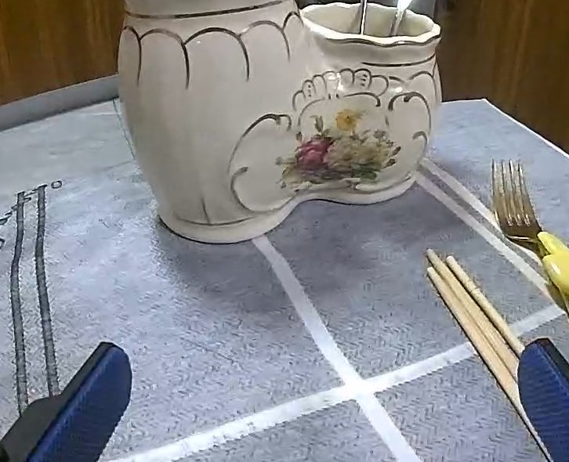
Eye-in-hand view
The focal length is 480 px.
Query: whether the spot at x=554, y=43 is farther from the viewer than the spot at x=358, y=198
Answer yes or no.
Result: yes
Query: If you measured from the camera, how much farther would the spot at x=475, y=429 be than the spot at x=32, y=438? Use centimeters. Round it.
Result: That's about 8 centimeters.
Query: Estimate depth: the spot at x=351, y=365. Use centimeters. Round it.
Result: Approximately 19 centimeters.
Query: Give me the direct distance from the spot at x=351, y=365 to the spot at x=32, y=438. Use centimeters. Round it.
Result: Straight line: 13 centimeters.
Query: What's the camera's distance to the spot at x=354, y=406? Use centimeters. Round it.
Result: About 17 centimeters.
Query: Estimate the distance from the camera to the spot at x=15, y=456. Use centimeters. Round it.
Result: It's 7 centimeters away.
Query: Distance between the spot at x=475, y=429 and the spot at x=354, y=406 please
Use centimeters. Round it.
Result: Around 5 centimeters.
